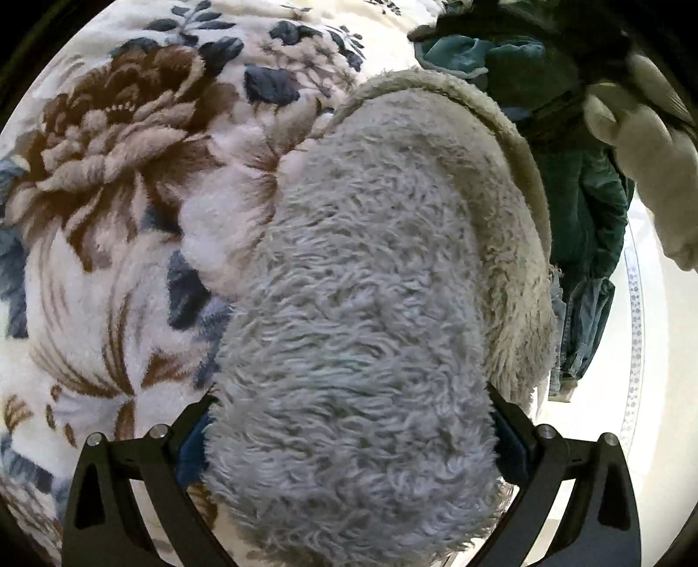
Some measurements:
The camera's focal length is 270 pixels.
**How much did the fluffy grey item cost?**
Can't tell from the photo

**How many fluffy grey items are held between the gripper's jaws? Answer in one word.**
One

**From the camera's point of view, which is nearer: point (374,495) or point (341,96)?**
Point (374,495)

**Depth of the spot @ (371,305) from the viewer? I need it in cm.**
7.2 centimeters

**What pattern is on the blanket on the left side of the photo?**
Large flowers and leaves

